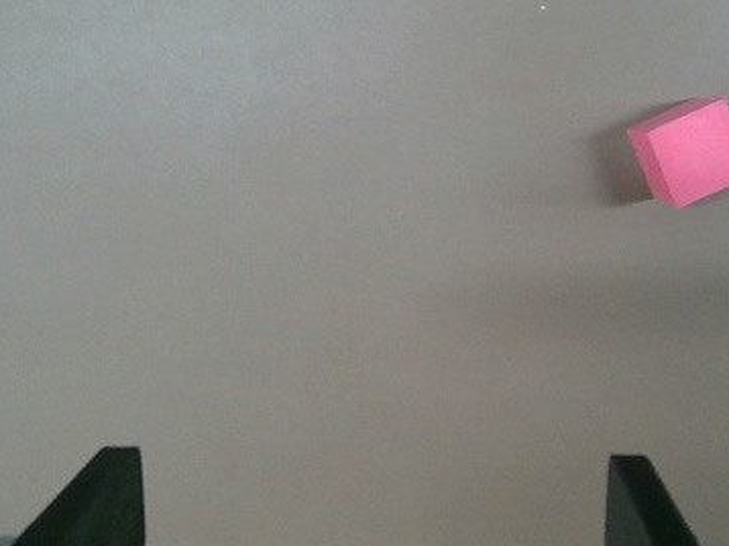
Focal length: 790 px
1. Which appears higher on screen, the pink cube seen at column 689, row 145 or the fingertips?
the pink cube seen at column 689, row 145
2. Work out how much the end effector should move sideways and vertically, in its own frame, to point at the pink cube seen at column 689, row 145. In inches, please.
right by 7.6 inches, then up by 2.6 inches
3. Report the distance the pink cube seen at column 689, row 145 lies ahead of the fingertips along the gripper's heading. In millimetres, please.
about 393 millimetres
